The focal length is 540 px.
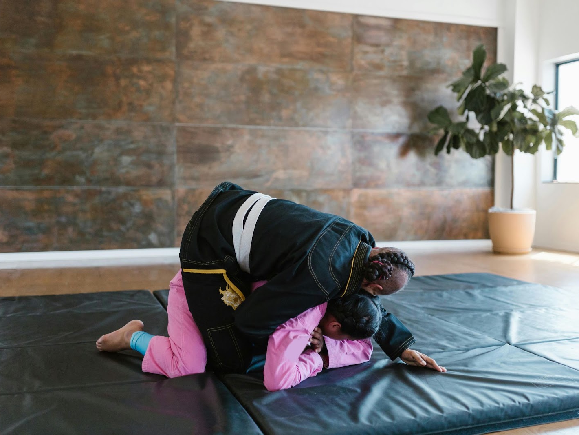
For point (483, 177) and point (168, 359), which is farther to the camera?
point (483, 177)

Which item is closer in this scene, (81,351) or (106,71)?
(81,351)

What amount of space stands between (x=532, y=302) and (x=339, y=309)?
6.71ft

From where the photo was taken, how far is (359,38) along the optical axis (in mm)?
6169

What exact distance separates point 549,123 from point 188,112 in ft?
12.4

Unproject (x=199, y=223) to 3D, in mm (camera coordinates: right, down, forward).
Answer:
(-338, 21, 2032)

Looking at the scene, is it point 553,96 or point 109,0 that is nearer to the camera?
point 109,0

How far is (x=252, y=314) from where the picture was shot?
1.81 meters

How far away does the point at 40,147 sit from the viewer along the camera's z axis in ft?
17.1

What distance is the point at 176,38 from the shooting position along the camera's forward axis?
5.56m

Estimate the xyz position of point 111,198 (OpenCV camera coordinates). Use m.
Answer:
(-1.80, -0.19, 5.45)

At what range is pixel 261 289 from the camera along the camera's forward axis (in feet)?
5.97

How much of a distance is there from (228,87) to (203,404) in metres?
4.43

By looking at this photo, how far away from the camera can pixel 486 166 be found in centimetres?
673

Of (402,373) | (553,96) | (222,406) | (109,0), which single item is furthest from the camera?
(553,96)

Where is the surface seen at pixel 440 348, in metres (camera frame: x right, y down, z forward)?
(0.68, 0.59, 2.44)

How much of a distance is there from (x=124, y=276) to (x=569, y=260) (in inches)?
173

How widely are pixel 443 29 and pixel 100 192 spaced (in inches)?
172

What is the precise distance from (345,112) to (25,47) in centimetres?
335

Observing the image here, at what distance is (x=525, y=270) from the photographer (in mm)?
4917

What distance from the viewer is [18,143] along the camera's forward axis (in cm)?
515

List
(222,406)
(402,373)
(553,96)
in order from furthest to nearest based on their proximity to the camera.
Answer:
(553,96), (402,373), (222,406)

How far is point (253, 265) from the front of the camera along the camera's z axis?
1.95 metres
